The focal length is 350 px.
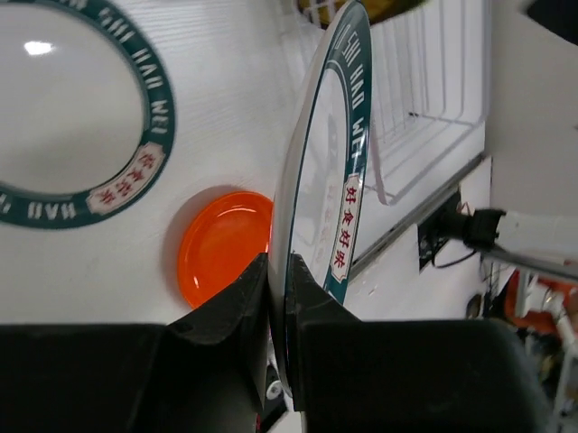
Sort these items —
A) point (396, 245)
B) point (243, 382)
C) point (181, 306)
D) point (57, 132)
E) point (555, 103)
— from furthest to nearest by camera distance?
point (555, 103) > point (396, 245) > point (181, 306) > point (57, 132) > point (243, 382)

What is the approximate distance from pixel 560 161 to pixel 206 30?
2.883ft

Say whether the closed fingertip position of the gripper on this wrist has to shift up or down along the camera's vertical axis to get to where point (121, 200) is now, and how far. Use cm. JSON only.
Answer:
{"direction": "up", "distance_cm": 3.4}

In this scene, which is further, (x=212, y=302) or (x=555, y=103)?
(x=555, y=103)

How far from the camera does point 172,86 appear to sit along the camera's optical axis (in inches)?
11.91

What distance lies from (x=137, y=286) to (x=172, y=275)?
0.116ft

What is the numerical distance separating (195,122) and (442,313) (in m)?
0.838

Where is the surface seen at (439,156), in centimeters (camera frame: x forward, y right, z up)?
(73.5, 30.8, 13.6)

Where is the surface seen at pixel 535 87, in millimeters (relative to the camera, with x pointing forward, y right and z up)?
(800, 557, 308)

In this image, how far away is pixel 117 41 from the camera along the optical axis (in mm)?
272

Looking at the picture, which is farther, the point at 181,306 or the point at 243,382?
the point at 181,306

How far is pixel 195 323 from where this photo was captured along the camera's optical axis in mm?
76

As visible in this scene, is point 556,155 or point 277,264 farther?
point 556,155

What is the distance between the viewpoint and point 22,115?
0.245 meters

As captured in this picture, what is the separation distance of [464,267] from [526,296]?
2.003ft

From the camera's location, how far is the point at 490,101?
87.6 cm

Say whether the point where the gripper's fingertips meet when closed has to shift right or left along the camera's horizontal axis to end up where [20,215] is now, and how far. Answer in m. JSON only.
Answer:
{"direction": "left", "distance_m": 0.187}

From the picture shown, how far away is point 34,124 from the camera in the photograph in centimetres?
25.1

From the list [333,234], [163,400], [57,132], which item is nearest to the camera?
[163,400]

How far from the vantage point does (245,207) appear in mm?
400

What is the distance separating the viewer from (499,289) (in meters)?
1.244

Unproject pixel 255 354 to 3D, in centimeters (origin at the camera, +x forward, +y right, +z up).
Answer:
(8.3, -0.9, -3.1)

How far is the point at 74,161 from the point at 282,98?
0.235 meters

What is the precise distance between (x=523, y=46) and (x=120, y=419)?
100.6cm

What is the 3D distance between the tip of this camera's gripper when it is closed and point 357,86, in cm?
11.2

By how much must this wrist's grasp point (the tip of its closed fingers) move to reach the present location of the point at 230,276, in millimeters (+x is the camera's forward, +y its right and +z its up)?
(259, -65, -47)

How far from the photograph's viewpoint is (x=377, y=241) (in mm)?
636
